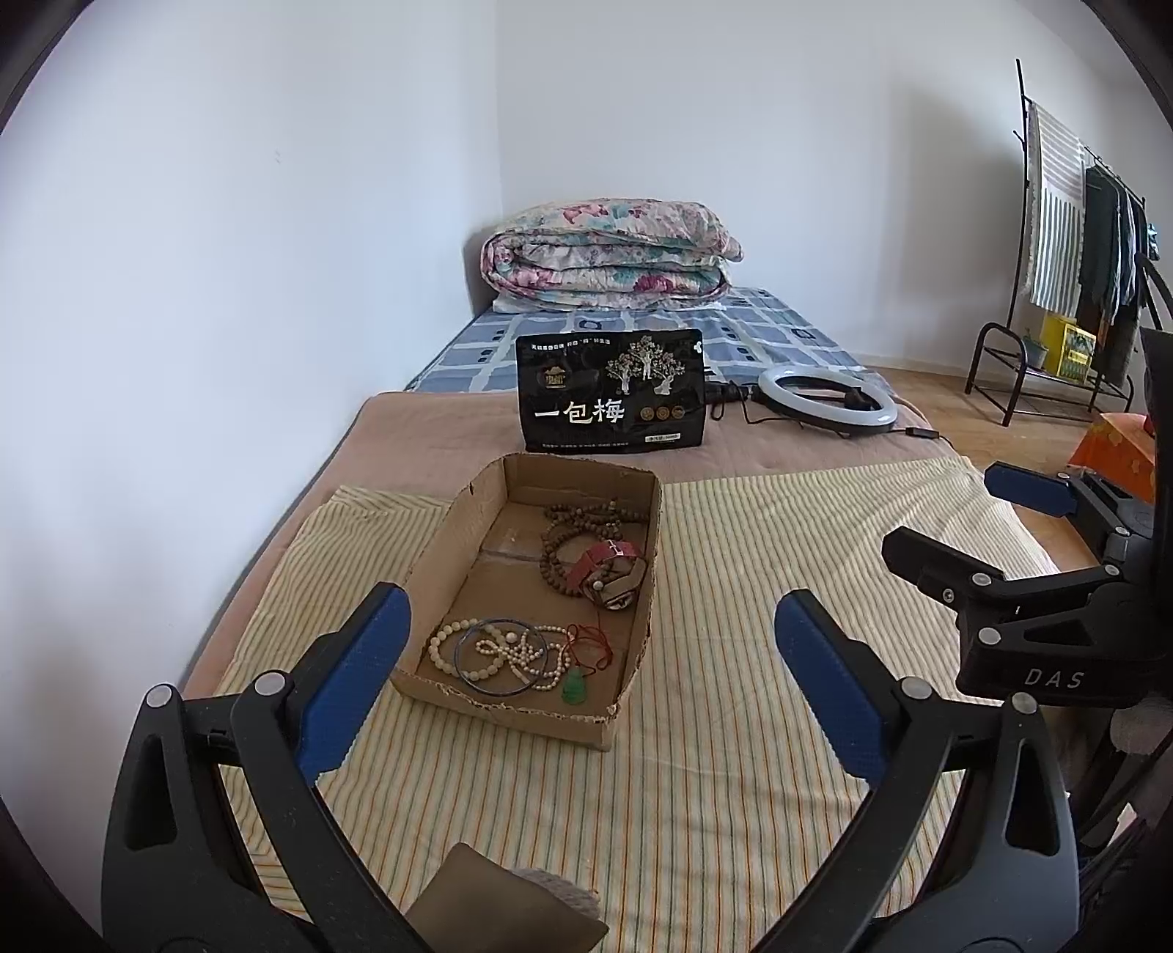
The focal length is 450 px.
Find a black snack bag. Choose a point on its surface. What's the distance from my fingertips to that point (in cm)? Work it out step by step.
Where the fingertips would meet: pixel (587, 581), depth ≈ 13.1 cm
Black snack bag: pixel (592, 391), depth ≈ 55.9 cm
Forward = object depth - fingertip depth = 55.9 - 13.1 = 42.8 cm
Right of the fingertips ≈ 0.6 cm
Down from the fingertips ≈ -12.3 cm
Total distance = sqrt(forward^2 + right^2 + down^2) = sqrt(42.8^2 + 0.6^2 + (-12.3)^2) = 44.5 cm
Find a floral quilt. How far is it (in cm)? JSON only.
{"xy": [600, 253], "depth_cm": 117.3}
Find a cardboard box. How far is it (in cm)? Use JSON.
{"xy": [478, 567], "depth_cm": 40.5}
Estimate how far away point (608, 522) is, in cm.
44.7
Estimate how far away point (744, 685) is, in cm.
29.6
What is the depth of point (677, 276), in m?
1.212
